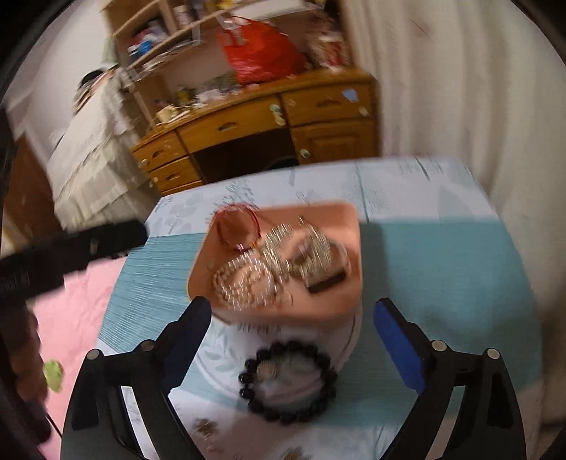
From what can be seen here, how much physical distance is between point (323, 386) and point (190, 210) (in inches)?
14.66

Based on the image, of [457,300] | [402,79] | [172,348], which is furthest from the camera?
[402,79]

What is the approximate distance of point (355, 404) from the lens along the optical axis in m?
0.143

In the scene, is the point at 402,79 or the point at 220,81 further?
the point at 220,81

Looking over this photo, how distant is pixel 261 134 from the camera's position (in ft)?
3.217

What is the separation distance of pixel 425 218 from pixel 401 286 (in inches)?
4.26

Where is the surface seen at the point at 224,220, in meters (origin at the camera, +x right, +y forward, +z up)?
(-0.089, 0.274, 0.028)

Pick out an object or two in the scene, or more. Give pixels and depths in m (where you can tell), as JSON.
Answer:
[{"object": "black bead bracelet", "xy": [288, 381]}, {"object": "pearl necklace", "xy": [244, 279]}, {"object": "small dark box", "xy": [325, 285], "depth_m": 0.215}, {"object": "pink tray", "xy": [336, 219], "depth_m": 0.252}, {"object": "red bangle", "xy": [238, 226]}, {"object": "table", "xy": [442, 255], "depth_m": 0.206}]

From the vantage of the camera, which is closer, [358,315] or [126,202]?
[358,315]

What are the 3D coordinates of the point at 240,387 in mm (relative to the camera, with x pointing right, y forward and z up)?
(-51, 173, -142)

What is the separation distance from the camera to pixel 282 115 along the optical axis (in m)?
0.776

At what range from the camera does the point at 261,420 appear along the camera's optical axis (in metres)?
0.149

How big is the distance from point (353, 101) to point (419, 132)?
37.6 centimetres

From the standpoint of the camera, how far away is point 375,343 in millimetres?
174

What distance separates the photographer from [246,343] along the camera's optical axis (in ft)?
0.665

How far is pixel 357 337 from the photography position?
0.182 metres

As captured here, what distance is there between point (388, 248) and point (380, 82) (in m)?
0.693

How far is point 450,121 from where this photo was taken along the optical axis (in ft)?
1.071
